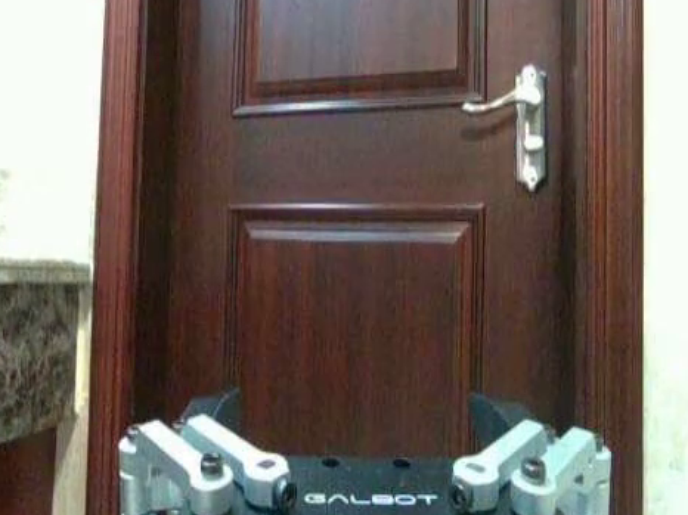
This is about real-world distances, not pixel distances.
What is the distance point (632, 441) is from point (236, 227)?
0.652 m

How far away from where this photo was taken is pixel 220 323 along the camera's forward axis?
0.882 meters

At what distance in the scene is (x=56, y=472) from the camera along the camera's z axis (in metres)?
0.832

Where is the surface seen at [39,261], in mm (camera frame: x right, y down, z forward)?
(-445, 4, 694)

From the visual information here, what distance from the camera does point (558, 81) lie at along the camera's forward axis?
75.0cm

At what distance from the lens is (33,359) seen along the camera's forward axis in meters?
0.725

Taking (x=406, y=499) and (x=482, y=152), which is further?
(x=482, y=152)

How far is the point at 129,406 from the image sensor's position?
806mm

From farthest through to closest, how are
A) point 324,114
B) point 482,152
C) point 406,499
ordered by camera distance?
point 324,114 > point 482,152 > point 406,499

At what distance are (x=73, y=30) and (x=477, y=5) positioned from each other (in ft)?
2.394

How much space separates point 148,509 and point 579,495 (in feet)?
0.452

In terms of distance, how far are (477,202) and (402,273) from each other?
0.487ft

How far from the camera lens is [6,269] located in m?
0.638

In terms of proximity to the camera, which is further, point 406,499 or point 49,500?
point 49,500

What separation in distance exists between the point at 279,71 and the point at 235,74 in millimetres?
87

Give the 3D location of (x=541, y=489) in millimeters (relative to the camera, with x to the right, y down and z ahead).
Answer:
(51, 45, 127)

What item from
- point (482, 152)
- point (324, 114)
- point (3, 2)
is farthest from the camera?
point (3, 2)

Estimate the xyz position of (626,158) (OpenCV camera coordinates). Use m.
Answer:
(0.363, -0.096, 0.620)

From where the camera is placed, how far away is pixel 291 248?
2.804 ft

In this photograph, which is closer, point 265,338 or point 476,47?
point 476,47

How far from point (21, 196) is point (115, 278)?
246mm

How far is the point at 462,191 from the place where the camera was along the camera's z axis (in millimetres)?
784

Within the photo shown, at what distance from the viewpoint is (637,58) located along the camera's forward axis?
0.620m
